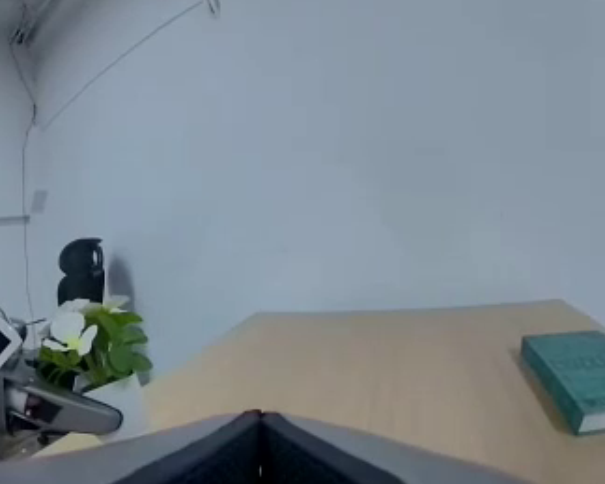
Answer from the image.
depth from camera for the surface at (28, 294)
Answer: 1.394 m
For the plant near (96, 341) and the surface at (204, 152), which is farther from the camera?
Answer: The surface at (204, 152)
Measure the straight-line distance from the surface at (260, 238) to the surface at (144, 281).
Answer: 0.675 m
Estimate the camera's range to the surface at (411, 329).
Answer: 0.661 m
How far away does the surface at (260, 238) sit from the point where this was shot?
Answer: 1.009 m
